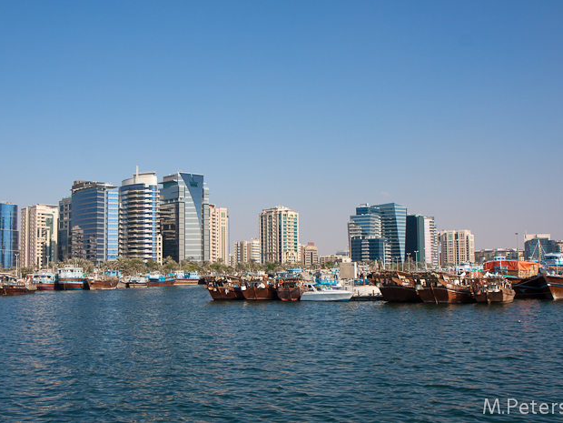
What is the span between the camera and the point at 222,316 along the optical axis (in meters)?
68.0

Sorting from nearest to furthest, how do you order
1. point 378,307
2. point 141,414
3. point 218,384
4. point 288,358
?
point 141,414 < point 218,384 < point 288,358 < point 378,307

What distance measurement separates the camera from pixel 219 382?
100ft

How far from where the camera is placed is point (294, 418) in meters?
23.5

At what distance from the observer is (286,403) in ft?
85.3

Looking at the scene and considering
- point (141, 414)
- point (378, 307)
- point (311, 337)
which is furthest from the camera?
point (378, 307)

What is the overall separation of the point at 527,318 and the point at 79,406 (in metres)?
47.0

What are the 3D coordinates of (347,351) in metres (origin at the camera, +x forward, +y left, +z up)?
(39.67, -4.92, -10.47)

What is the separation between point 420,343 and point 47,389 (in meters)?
27.3

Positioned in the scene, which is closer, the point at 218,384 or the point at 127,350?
the point at 218,384

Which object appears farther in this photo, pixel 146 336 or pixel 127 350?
pixel 146 336

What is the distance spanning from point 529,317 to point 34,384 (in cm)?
4880

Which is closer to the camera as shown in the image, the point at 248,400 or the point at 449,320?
the point at 248,400

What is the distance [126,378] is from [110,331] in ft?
78.2

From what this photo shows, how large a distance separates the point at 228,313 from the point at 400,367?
134 feet

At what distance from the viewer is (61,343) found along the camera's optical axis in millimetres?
45494

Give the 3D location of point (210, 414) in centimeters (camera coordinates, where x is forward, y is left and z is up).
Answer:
(2453, 330, -938)

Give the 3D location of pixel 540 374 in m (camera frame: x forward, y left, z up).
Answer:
(30.75, -15.01, -9.42)

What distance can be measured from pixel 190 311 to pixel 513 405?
191 feet

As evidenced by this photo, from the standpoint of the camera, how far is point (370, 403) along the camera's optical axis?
1013 inches

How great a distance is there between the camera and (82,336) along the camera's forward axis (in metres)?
50.3

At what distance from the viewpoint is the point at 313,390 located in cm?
2822

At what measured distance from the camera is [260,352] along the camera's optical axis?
4021 centimetres
